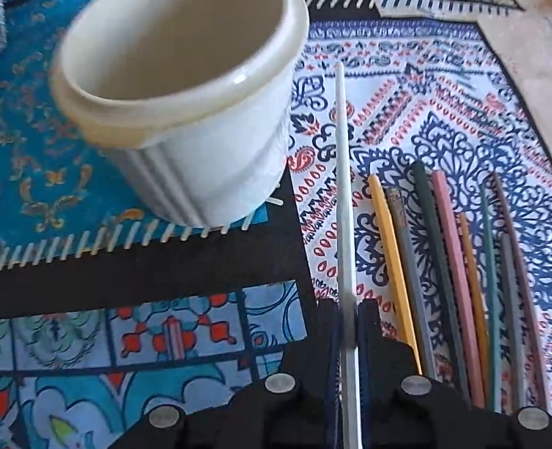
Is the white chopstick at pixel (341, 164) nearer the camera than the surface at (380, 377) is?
no
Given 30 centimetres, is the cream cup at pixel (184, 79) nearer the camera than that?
yes
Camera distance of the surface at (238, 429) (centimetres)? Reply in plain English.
The range from the camera to the surface at (238, 429) is 6.7 centimetres.
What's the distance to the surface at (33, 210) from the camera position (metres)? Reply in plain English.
The z-distance from the camera to the surface at (33, 210) is 0.190 metres.
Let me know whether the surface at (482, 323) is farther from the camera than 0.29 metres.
no
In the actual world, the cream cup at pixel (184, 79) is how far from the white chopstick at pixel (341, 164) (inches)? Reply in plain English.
Between the cream cup at pixel (184, 79) and the white chopstick at pixel (341, 164), the distance is 3.0 inches.
